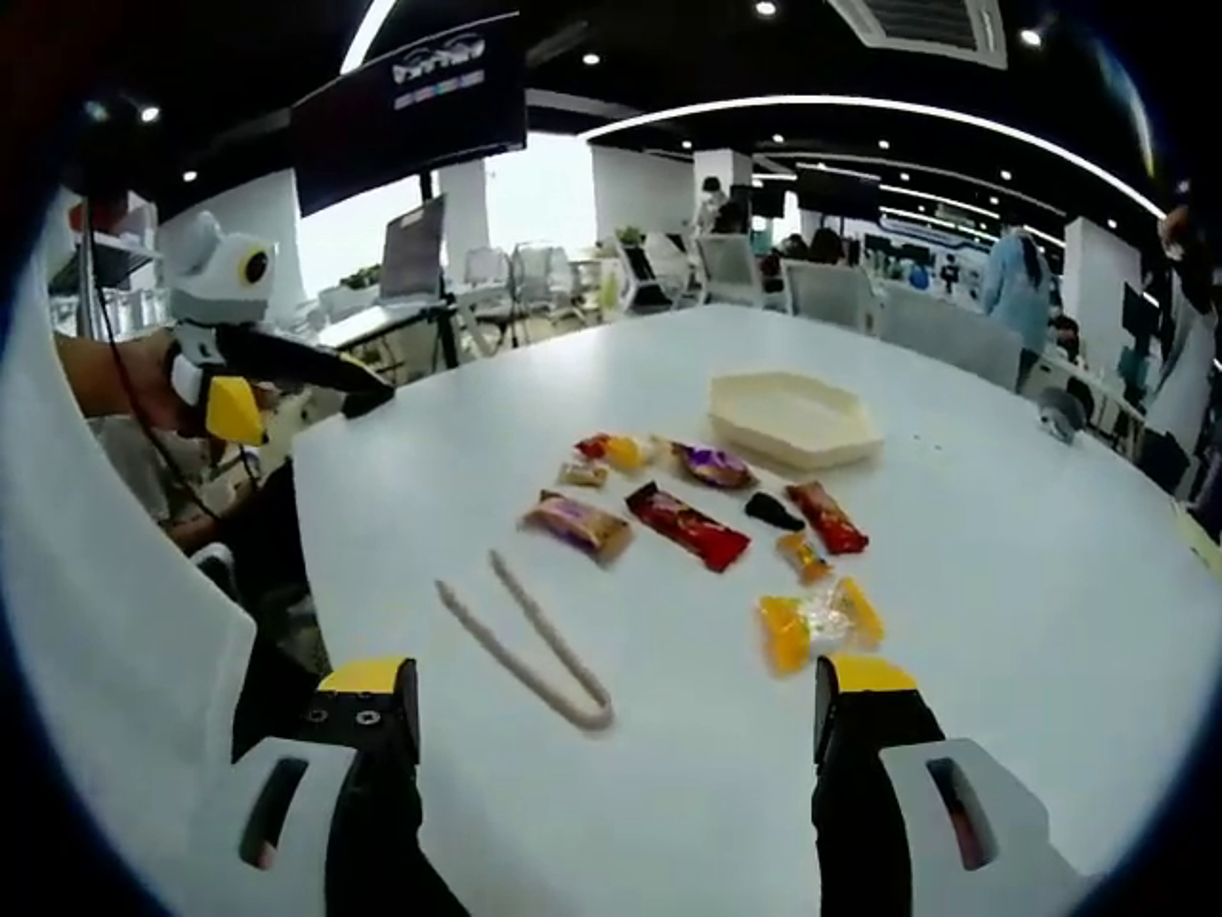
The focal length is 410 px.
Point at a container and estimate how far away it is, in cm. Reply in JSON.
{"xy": [793, 417], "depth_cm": 44.4}
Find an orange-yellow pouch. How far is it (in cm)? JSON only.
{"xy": [814, 621], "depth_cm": 20.0}
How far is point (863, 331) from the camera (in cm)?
156.0
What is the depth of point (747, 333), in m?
0.817
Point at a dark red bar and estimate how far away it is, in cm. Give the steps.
Position in the image: (688, 526)
Edges: (631, 495), (738, 559)
Size in the image = sqrt((738 - 631)^2 + (559 - 495)^2) = 125 px
Real size ≈ 9.3 cm
Distance from the camera = focal length * real size / size in the image = 410 * 9.3 / 125 = 30.5 cm
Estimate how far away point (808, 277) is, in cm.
162.7
